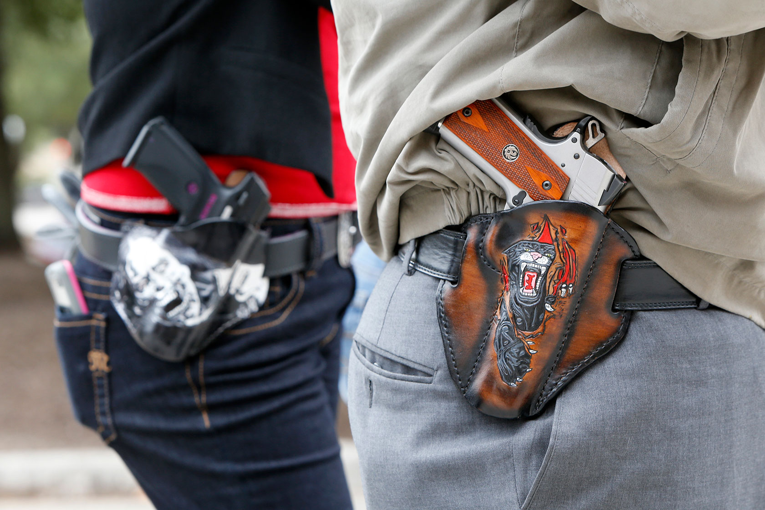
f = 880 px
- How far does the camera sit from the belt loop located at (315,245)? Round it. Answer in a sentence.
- The distance from the camera to the belt loop located at (315,245) is 89 centimeters.
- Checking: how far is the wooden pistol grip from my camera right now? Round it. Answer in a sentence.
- The range from the camera to the wooden pistol grip is 62 centimeters.
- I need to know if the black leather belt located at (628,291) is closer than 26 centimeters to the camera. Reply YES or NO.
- NO
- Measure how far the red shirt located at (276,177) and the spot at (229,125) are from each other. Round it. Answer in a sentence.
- The 3D distance between the red shirt located at (276,177) and the spot at (229,125) comes to 7 centimeters.
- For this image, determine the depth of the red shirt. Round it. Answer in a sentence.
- Measured from the camera, the red shirt is 86 centimeters away.
